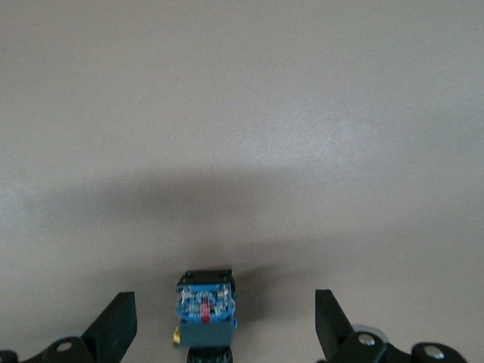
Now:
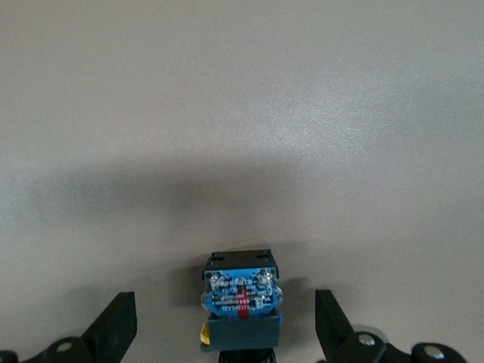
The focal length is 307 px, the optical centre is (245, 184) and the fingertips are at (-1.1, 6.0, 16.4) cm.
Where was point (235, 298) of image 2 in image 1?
[200, 307]
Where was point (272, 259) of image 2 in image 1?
[231, 277]
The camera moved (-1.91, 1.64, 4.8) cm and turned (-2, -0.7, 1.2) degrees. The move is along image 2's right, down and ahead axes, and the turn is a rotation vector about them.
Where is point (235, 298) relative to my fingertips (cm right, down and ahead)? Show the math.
Same point in image 1: (200, 307)
Lens distortion: small
With the camera's turn undone = (200, 307) rotated by (2, 0.7, -1.2) degrees = (207, 295)
Parallax in x = 207 - 235 = -28 px
Pixels from centre = 207 - 245 = -38 px
Depth = (focal length · move right - pixels from centre · move ahead) / parallax = (307 · (-1.91) - (-38) · 4.8) / (-28) = (-586.37 - (-182.4)) / (-28) = -403.97 / (-28) = 14.4 cm
Right of the camera = (x - centre x) · depth / focal length = (235 - 245) · 14.4 / 307 = -0.5 cm
Down from the camera = (y - centre y) · depth / focal length = (298 - 184) · 14.4 / 307 = 5.3 cm
From the fingertips = (right, down, depth) - fingertips = (-0.5, 5.3, 14.4) - (-1.1, 6.0, 16.4) = (0.6, -0.7, -2.0) cm
Between the fingers? yes
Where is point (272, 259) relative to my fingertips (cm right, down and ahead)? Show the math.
Same point in image 1: (231, 277)
Lens distortion: small
With the camera's turn undone = (231, 277) rotated by (2, 0.7, -1.2) degrees = (237, 266)
Parallax in x = 237 - 272 = -35 px
Pixels from centre = 237 - 245 = -8 px
Depth = (focal length · move right - pixels from centre · move ahead) / parallax = (307 · (-1.91) - (-8) · 4.8) / (-35) = (-586.37 - (-38.4)) / (-35) = -547.97 / (-35) = 15.7 cm
Right of the camera = (x - centre x) · depth / focal length = (272 - 245) · 15.7 / 307 = 1.4 cm
Down from the camera = (y - centre y) · depth / focal length = (259 - 184) · 15.7 / 307 = 3.8 cm
From the fingertips = (right, down, depth) - fingertips = (1.4, 3.8, 15.7) - (-1.1, 6.0, 16.4) = (2.5, -2.2, -0.7) cm
Between the fingers? no
